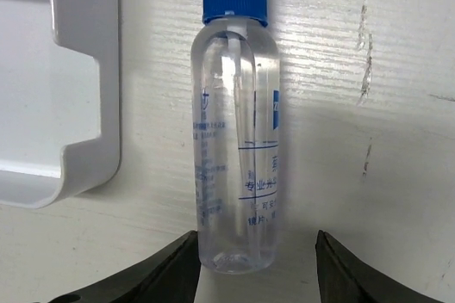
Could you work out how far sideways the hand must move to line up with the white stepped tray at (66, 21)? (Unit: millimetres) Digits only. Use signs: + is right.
-60
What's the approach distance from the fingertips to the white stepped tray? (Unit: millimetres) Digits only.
32
